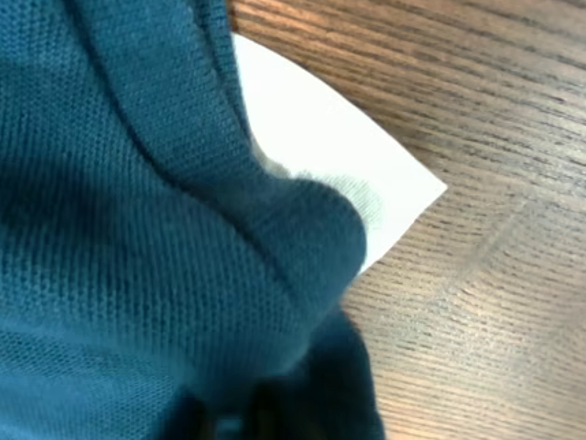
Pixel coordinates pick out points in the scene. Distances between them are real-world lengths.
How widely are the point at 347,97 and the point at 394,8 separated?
0.053 ft

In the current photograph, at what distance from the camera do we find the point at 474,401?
0.140m

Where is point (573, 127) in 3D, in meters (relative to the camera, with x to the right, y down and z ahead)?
(0.053, -0.018, 0.092)

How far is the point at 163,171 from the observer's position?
3.36 inches

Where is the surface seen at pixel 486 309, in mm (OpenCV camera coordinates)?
(49, 23, 119)

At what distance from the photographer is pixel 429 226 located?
0.337 ft

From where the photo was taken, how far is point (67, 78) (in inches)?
2.94

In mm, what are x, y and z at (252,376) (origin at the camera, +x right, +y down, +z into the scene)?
(-8, 31, 86)

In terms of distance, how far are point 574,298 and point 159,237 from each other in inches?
4.05

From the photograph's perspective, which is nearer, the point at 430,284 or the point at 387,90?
the point at 387,90

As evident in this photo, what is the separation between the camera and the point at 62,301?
0.241 ft

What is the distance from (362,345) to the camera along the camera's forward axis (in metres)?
0.122

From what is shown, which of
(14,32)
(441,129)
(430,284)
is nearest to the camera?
(14,32)

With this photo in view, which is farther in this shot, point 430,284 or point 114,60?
point 430,284

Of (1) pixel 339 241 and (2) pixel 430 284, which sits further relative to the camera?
(2) pixel 430 284

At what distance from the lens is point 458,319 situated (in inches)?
4.73

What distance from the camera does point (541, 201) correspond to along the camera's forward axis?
0.101m

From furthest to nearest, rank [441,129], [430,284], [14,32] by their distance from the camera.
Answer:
[430,284] → [441,129] → [14,32]

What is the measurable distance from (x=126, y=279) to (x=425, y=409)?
10.8 centimetres

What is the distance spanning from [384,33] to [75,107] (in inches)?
2.22

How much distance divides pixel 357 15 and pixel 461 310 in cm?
7.8

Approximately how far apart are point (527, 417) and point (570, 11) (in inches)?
4.76

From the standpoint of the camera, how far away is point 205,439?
0.071m
